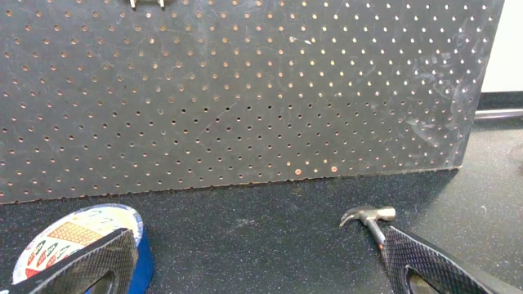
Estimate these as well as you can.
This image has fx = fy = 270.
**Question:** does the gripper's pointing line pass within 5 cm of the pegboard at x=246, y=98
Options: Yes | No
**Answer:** Yes

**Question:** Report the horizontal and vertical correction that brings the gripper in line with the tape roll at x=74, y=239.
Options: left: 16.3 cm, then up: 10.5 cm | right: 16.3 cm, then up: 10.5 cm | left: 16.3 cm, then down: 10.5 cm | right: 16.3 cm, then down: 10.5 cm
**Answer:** left: 16.3 cm, then down: 10.5 cm

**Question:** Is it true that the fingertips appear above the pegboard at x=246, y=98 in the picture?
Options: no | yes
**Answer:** no

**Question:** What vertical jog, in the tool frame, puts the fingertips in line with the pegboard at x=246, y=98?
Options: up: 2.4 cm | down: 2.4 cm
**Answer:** down: 2.4 cm

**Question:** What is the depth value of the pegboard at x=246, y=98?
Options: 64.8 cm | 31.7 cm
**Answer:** 31.7 cm

